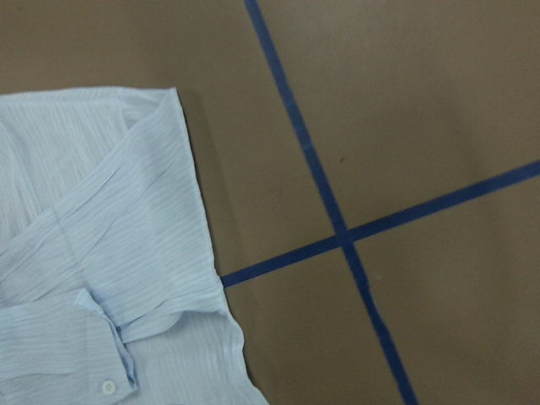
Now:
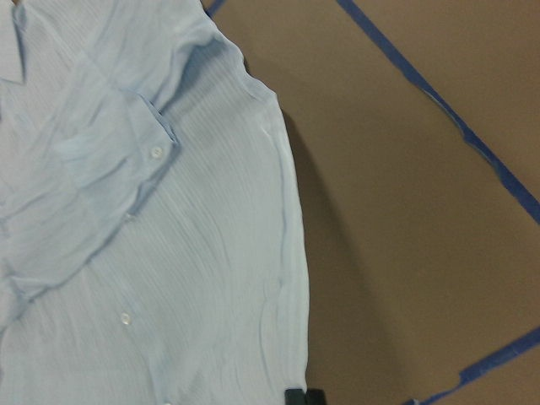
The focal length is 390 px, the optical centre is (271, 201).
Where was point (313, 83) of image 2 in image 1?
[306, 369]
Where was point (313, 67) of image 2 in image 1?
[312, 351]
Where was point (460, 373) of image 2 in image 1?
out of view
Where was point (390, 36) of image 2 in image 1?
[410, 368]
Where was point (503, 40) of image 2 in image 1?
out of view
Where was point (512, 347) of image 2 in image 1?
out of view
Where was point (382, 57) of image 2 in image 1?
[394, 387]
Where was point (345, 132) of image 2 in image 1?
out of view
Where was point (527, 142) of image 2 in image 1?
out of view
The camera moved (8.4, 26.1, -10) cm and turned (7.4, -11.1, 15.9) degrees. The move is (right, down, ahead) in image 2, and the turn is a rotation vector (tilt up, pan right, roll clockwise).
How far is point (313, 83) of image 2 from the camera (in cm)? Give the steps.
Same point in image 1: (306, 369)
Lens distortion: small
Corrected for the turn = (306, 369) rotated by (-7.4, 11.1, -15.9) degrees = (447, 413)
Disparity in y = 413 - 83 = 330 px
Pixels from centre = 413 - 201 = 212 px
Depth = (focal length · move down - pixels from centre · move ahead) / disparity = (390 · 26.1 - 212 · (-10)) / 330 = (10179 - (-2120)) / 330 = 12299 / 330 = 37.3 cm
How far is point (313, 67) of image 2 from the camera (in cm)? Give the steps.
Same point in image 1: (312, 351)
Lens distortion: small
Corrected for the turn = (312, 351) rotated by (-7.4, 11.1, -15.9) degrees = (448, 391)
Disparity in y = 391 - 67 = 324 px
Pixels from centre = 391 - 201 = 190 px
Depth = (focal length · move down - pixels from centre · move ahead) / disparity = (390 · 26.1 - 190 · (-10)) / 324 = (10179 - (-1900)) / 324 = 12079 / 324 = 37.3 cm
